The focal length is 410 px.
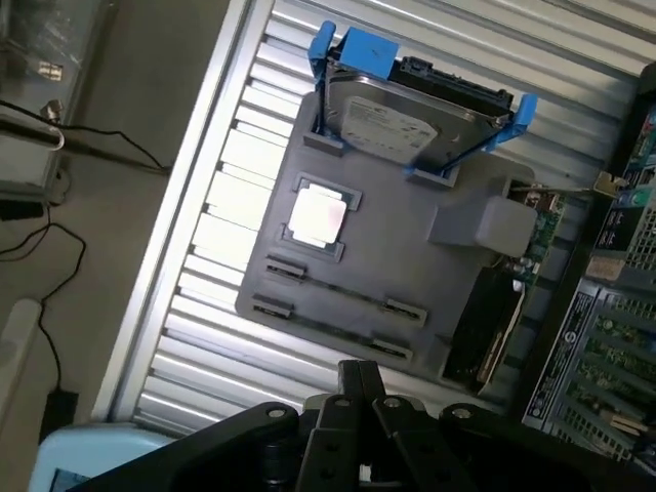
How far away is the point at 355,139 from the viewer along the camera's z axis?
31.8 cm

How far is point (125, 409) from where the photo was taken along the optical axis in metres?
0.376

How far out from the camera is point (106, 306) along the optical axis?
1255 millimetres

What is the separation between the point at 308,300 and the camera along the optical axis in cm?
36.0

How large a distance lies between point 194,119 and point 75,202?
1.105 m

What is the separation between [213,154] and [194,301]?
0.447ft

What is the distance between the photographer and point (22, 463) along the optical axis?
4.253 ft

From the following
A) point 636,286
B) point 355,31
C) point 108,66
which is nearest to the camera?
point 355,31

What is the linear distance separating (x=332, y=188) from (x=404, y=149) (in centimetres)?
7.3

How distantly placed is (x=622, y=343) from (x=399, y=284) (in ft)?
0.578

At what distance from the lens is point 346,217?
35.6 centimetres

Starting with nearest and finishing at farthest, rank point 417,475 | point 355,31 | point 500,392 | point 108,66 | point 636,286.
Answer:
1. point 417,475
2. point 355,31
3. point 636,286
4. point 500,392
5. point 108,66

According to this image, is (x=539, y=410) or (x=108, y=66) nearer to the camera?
(x=539, y=410)

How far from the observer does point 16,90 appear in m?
1.097

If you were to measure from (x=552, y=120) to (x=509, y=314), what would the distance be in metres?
0.195

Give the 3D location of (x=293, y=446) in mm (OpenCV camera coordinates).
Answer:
(-8, 48, 98)

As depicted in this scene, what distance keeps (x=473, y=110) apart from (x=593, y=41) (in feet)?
0.840

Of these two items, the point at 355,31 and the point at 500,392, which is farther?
the point at 500,392

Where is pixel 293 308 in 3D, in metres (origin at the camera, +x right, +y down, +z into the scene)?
(-0.030, 0.051, 0.360)

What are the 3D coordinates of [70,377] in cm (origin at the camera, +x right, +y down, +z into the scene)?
(-82.1, 40.6, 127.5)

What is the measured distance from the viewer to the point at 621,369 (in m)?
0.297

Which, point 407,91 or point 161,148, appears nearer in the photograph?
point 407,91

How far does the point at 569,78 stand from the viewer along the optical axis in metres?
0.362
